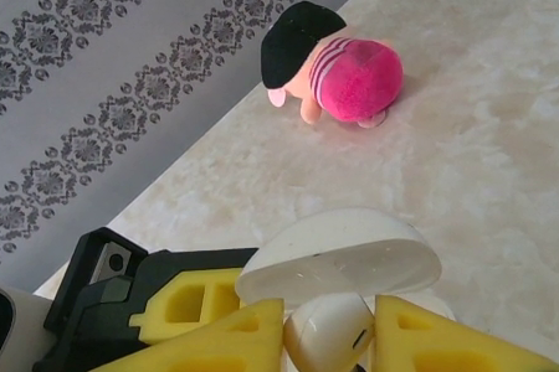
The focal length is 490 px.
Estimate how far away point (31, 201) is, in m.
0.600
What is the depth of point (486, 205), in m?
0.368
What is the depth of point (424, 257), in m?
0.099
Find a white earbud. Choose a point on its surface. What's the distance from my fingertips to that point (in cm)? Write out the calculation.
Where the fingertips would meet: pixel (331, 320), depth ~ 9.4 cm
White earbud: pixel (324, 332), depth ~ 7.9 cm
Ahead = object depth - fingertip depth = 7.9 - 9.4 = -1.5 cm
Right of the fingertips ~ -0.1 cm
Down from the fingertips ~ -0.3 cm
Distance = sqrt(ahead**2 + right**2 + down**2) = sqrt((-1.5)**2 + (-0.1)**2 + (-0.3)**2) = 1.5 cm
